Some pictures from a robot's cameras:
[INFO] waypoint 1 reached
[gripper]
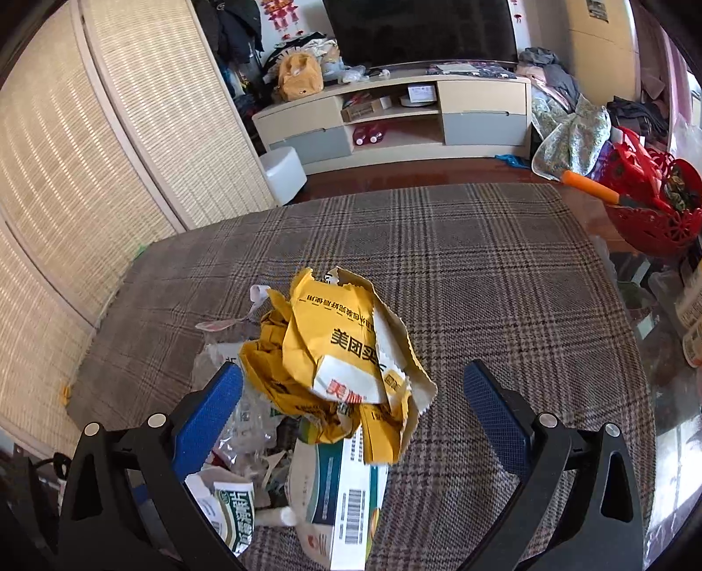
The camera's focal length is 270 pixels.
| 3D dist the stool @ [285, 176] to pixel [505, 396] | 1317 mm. |
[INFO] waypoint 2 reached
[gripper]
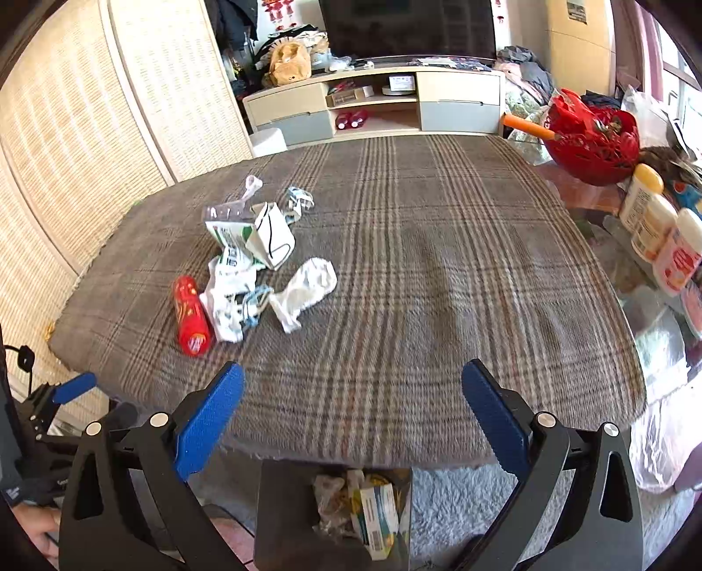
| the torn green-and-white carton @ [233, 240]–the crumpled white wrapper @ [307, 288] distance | 115 mm. |
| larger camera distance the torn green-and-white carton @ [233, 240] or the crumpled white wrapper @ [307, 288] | The torn green-and-white carton. |
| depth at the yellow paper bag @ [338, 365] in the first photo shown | 124 mm. |
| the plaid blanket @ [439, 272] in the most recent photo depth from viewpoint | 235 mm. |
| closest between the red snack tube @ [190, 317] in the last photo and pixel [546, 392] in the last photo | Pixel [546, 392] in the last photo. |
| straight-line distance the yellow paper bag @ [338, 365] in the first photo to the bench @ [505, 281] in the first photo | 230 mm. |
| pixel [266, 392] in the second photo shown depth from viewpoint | 194 mm. |
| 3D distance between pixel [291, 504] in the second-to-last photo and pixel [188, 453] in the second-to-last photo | 115 mm. |
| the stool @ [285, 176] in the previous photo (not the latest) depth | 1201 mm. |
